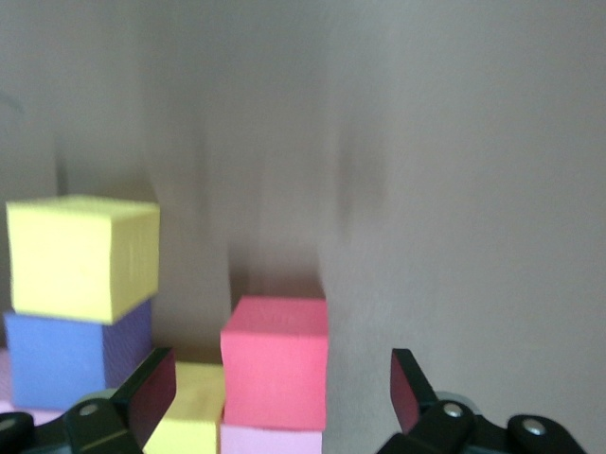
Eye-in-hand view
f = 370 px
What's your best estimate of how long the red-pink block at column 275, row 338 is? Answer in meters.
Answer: 0.08
